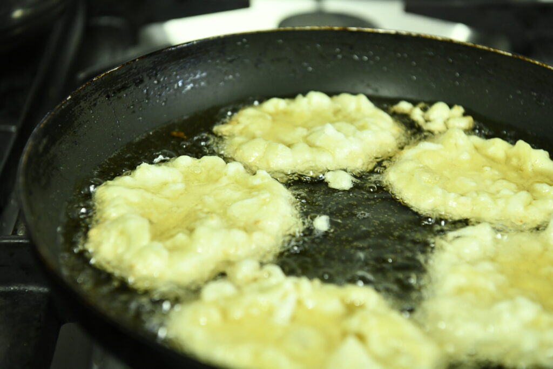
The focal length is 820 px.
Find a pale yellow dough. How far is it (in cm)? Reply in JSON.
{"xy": [187, 221], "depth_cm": 35.8}
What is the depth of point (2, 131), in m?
0.47
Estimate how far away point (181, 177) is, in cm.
38.3
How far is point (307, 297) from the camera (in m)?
0.32
